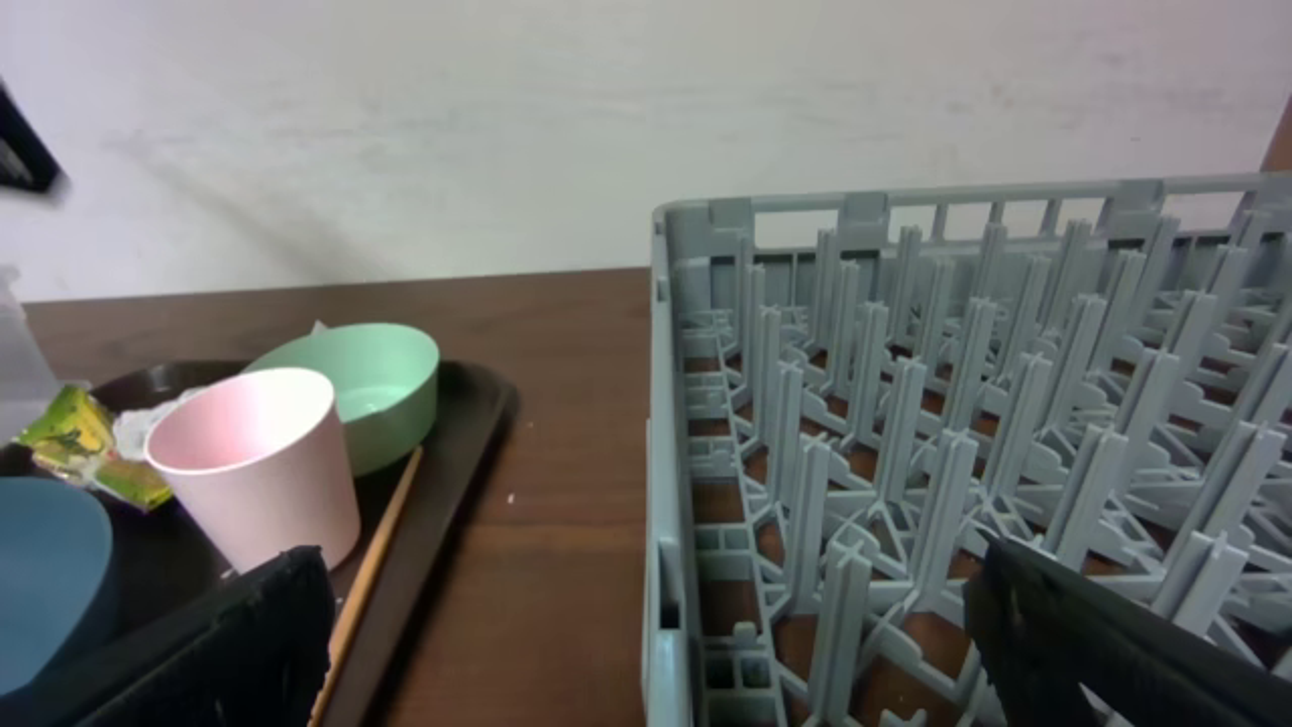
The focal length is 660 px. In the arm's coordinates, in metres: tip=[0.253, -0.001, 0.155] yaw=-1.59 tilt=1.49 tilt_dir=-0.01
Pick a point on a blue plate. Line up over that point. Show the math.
Blue plate: at (55, 528)
Where the gripper would land: below the image
Offset right in the image: about -0.277 m
Offset up in the image: about 0.153 m
Image right, in the arm's axes = (cos(yaw), sin(yaw)) = (cos(-1.59), sin(-1.59)) = (-0.019, -1.000)
Image up, in the arm's axes = (-sin(yaw), cos(yaw)) = (1.000, -0.019)
Move = offset right * image right + offset up * image up = -0.277 * (-0.019, -1.000) + 0.153 * (1.000, -0.019) = (0.158, 0.274) m
New position = tip + move = (0.253, -0.001) + (0.158, 0.274) = (0.411, 0.273) m
Length of the move = sqrt(0.158^2 + 0.274^2) = 0.316 m
Lined up before moving (within 0.02 m)? 0.316 >= 0.02, so no
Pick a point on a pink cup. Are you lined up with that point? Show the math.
Pink cup: at (271, 483)
Where the gripper would land: below the image
Offset right in the image: about -0.156 m
Offset up in the image: about 0.137 m
Image right, in the arm's axes = (cos(yaw), sin(yaw)) = (cos(-1.59), sin(-1.59)) = (-0.019, -1.000)
Image up, in the arm's axes = (-sin(yaw), cos(yaw)) = (1.000, -0.019)
Move = offset right * image right + offset up * image up = -0.156 * (-0.019, -1.000) + 0.137 * (1.000, -0.019) = (0.140, 0.153) m
New position = tip + move = (0.253, -0.001) + (0.140, 0.153) = (0.393, 0.152) m
Length of the move = sqrt(0.140^2 + 0.153^2) = 0.207 m
Lined up (within 0.02 m)? 0.207 >= 0.02, so no
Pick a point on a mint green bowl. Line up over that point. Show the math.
Mint green bowl: at (378, 356)
Where the gripper would land: below the image
Offset right in the image: about -0.186 m
Offset up in the image: about 0.313 m
Image right, in the arm's axes = (cos(yaw), sin(yaw)) = (cos(-1.59), sin(-1.59)) = (-0.019, -1.000)
Image up, in the arm's axes = (-sin(yaw), cos(yaw)) = (1.000, -0.019)
Move = offset right * image right + offset up * image up = -0.186 * (-0.019, -1.000) + 0.313 * (1.000, -0.019) = (0.317, 0.180) m
New position = tip + move = (0.253, -0.001) + (0.317, 0.180) = (0.570, 0.179) m
Length of the move = sqrt(0.317^2 + 0.180^2) = 0.365 m
Lined up before moving (within 0.02 m)? 0.365 >= 0.02, so no
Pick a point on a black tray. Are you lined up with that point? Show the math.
Black tray: at (172, 566)
Where the gripper would land: below the image
Offset right in the image: about -0.246 m
Offset up in the image: about 0.163 m
Image right, in the arm's axes = (cos(yaw), sin(yaw)) = (cos(-1.59), sin(-1.59)) = (-0.019, -1.000)
Image up, in the arm's axes = (-sin(yaw), cos(yaw)) = (1.000, -0.019)
Move = offset right * image right + offset up * image up = -0.246 * (-0.019, -1.000) + 0.163 * (1.000, -0.019) = (0.168, 0.243) m
New position = tip + move = (0.253, -0.001) + (0.168, 0.243) = (0.421, 0.242) m
Length of the move = sqrt(0.168^2 + 0.243^2) = 0.295 m
Lined up (within 0.02 m)? 0.295 >= 0.02, so no
